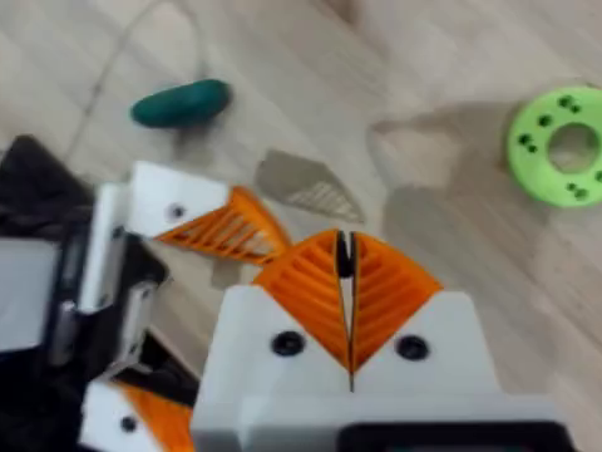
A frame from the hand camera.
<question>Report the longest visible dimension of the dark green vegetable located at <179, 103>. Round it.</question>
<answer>That's around 9 centimetres.</answer>
